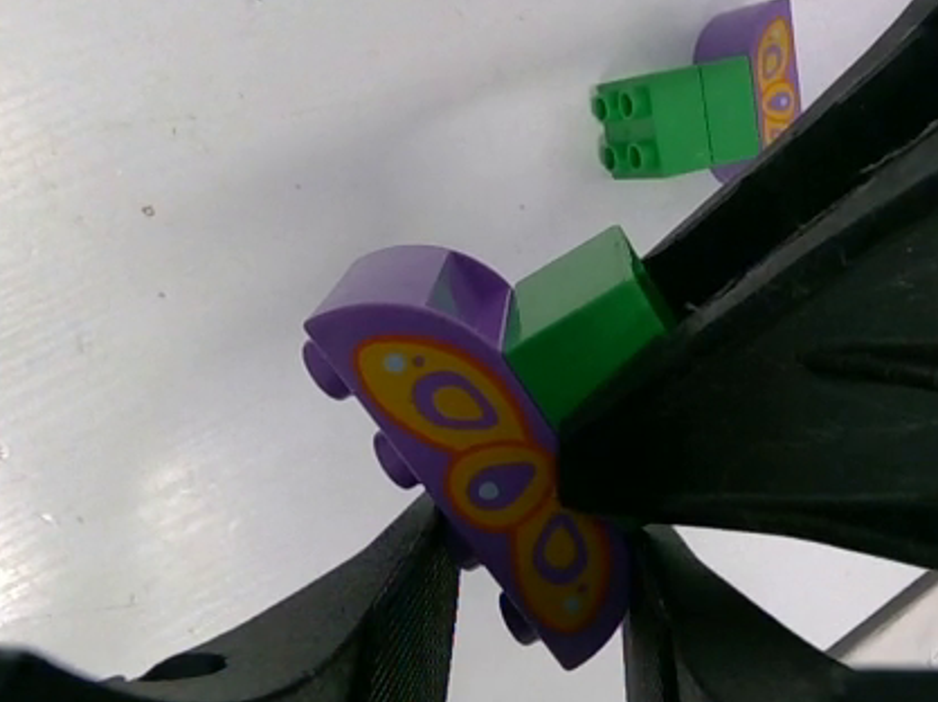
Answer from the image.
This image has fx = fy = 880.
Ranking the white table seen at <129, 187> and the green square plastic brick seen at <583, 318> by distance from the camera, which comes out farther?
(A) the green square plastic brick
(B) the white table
(B)

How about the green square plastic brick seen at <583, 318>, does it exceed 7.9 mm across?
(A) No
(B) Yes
(B)

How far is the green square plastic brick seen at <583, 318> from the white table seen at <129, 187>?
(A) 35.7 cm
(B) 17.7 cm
(B)

